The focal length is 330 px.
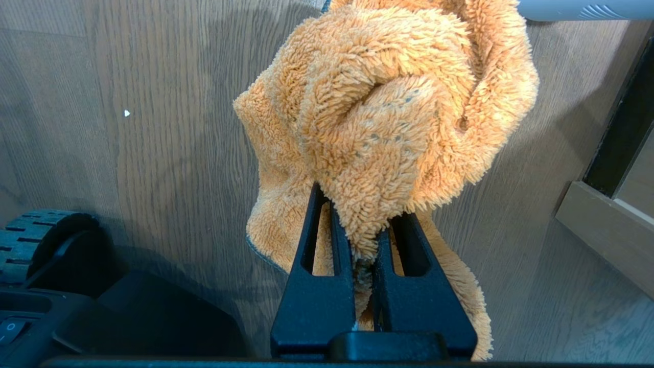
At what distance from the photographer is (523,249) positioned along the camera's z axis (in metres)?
0.454

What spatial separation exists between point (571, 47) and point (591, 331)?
44.2 centimetres

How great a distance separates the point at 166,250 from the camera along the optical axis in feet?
1.602

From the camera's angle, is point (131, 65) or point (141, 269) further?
point (141, 269)

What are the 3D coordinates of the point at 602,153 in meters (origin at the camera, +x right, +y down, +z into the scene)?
(0.317, -0.039, 0.379)

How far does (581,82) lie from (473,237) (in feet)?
0.719

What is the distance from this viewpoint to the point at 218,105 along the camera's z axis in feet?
1.286

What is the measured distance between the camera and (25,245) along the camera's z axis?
1.195 feet

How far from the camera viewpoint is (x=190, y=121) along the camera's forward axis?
0.402 m

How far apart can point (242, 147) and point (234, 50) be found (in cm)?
11.3

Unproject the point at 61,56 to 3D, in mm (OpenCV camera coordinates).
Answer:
(-306, -149, 375)

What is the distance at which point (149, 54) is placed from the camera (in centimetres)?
37.0

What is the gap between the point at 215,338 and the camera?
1.582 ft

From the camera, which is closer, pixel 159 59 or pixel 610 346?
pixel 159 59

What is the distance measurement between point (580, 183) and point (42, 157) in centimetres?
68.3

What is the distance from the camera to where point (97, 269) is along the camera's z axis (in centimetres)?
47.0
